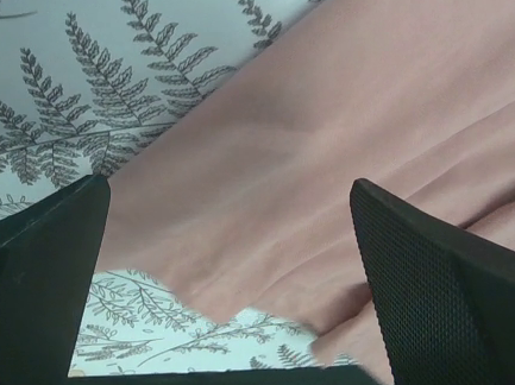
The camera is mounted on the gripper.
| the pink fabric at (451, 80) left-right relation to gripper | Right |
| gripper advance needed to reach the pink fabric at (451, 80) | 37 mm |
